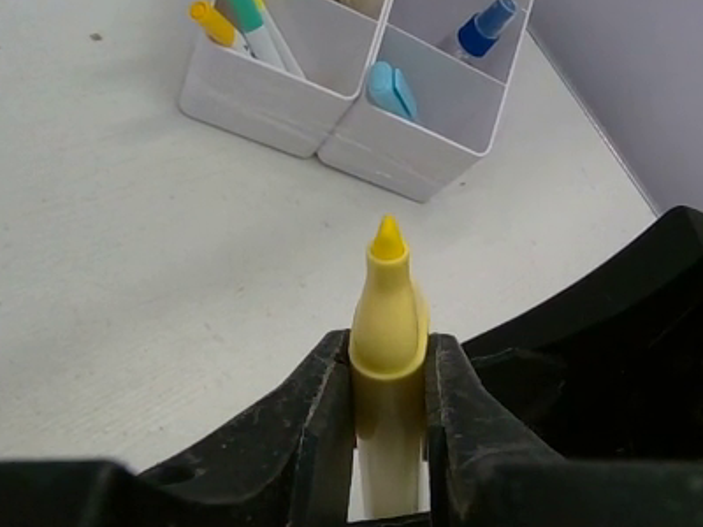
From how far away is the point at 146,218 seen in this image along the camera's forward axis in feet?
1.326

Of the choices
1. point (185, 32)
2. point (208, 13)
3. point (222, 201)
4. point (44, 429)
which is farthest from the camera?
point (185, 32)

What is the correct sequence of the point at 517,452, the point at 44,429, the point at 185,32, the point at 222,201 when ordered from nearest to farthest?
the point at 517,452, the point at 44,429, the point at 222,201, the point at 185,32

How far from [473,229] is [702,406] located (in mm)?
362

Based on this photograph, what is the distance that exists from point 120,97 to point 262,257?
5.06 inches

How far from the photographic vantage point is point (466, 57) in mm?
450

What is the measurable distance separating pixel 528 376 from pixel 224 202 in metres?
0.288

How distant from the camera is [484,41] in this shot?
1.424 ft

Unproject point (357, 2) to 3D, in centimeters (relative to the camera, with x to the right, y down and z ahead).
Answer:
(0.4, -17.0, 45.2)

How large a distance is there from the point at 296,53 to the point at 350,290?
0.152 meters

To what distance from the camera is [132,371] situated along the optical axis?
366 millimetres

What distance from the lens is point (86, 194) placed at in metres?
0.395

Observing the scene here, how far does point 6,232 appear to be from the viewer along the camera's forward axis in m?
0.368

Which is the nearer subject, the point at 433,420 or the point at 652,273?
the point at 433,420

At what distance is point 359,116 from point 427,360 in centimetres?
32.0

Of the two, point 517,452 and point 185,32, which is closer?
point 517,452

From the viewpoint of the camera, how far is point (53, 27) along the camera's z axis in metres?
0.429

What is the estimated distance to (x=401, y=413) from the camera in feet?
0.428

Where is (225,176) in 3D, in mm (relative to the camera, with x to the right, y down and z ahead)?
(-77, -54, 438)

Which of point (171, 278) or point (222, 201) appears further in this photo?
point (222, 201)

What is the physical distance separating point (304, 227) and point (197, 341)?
105 mm

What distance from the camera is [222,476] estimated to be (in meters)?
0.074

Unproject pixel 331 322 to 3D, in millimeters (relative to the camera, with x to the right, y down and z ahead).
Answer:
(-12, 36, 427)
